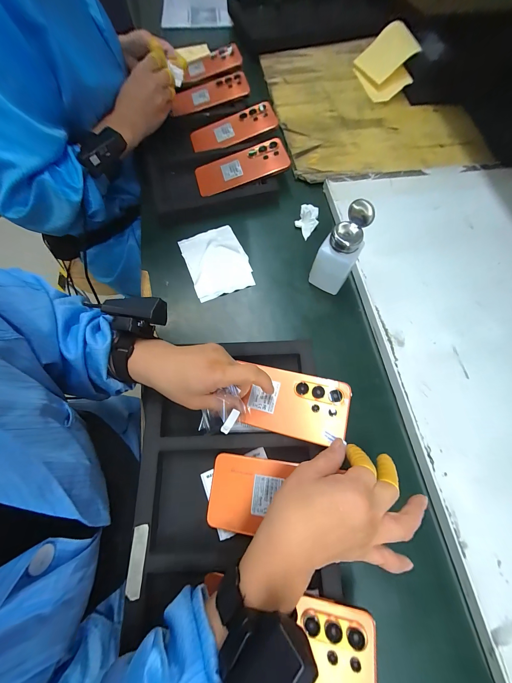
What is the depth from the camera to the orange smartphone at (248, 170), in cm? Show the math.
Opposite edges: (197, 184), (287, 152)
Physical span across the line of sight ≈ 17.6 cm
Apparent span = √((287 − 197)² + (184 − 152)²) = 96 px
Focal length ≈ 250 px
Depth = focal length × physical span ÷ apparent span = 250 × 17.6 ÷ 96 = 45.8 cm
